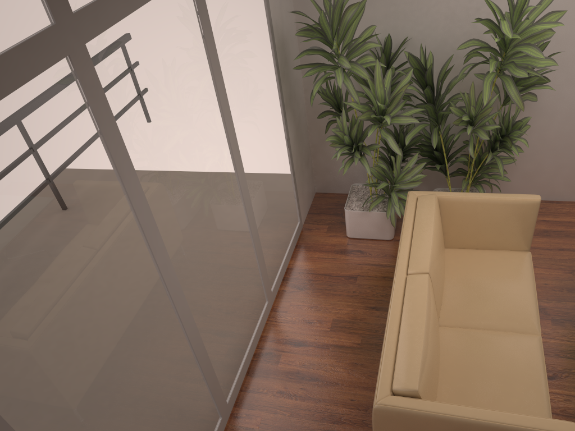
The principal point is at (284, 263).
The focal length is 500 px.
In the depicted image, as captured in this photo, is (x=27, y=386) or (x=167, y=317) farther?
(x=167, y=317)

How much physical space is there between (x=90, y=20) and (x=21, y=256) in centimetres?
87

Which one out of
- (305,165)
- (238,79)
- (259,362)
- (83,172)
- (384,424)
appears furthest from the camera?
(305,165)

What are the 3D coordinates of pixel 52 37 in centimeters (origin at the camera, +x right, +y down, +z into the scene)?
(-74, -72, 158)

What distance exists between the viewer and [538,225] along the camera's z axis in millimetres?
4240

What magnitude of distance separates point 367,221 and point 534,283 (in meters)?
1.48

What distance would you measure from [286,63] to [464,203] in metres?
1.75

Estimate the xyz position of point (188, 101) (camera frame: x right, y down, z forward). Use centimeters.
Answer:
(-47, -80, 245)

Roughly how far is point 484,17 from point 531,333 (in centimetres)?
232

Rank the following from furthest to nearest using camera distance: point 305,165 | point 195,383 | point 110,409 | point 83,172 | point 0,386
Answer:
point 305,165 → point 195,383 → point 110,409 → point 83,172 → point 0,386

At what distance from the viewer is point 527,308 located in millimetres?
3068

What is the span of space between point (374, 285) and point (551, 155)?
1.89 m

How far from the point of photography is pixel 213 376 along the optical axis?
117 inches

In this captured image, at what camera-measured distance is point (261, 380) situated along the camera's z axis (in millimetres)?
3468

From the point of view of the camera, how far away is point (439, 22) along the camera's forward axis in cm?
373

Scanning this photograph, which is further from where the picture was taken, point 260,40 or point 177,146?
point 260,40

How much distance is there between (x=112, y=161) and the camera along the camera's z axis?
192cm

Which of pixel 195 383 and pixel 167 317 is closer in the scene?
pixel 167 317

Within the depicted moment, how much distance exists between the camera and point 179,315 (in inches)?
98.9

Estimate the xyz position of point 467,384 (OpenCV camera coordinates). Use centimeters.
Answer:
(102, 67, 274)

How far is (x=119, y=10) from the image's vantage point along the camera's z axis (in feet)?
6.19

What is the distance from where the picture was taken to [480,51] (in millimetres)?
3795

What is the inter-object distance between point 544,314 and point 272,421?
208 cm
